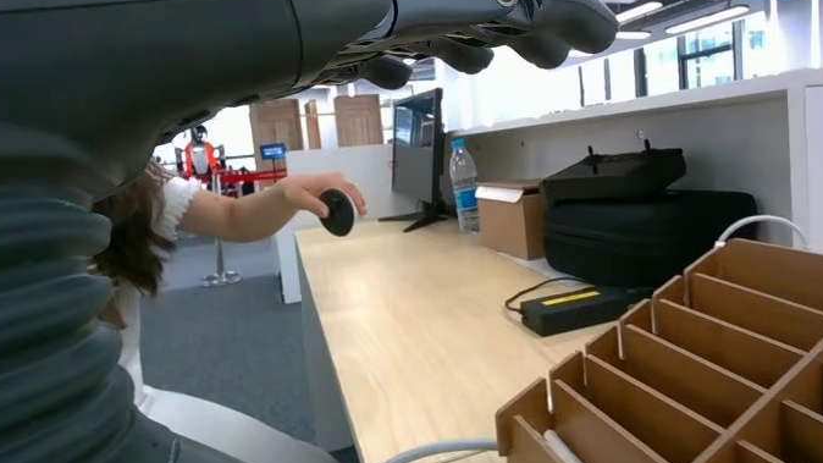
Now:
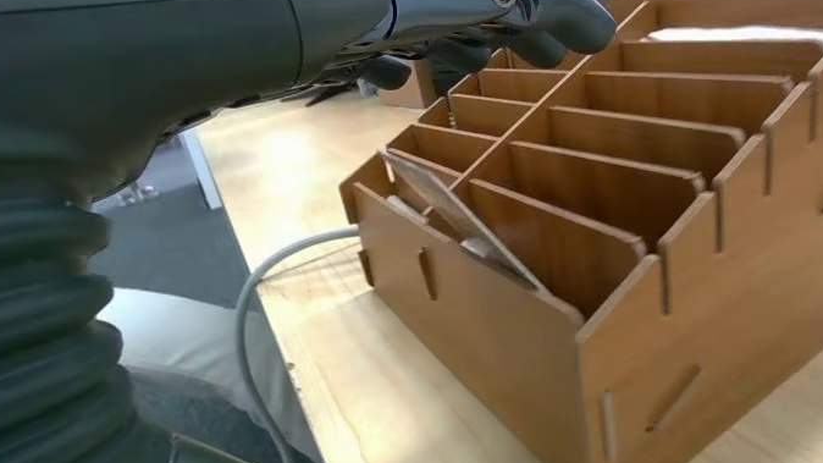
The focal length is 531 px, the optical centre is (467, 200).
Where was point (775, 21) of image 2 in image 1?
out of view
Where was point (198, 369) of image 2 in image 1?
out of view
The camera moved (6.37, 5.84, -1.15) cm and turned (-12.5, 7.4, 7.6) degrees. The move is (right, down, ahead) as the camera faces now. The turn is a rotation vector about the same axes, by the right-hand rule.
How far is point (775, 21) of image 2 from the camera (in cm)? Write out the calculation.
In image 1: out of view, so can't triangulate
Estimated depth ≈ 21.3 cm
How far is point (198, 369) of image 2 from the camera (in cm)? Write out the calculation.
In image 1: out of view, so can't triangulate
Estimated depth ≈ 83.3 cm
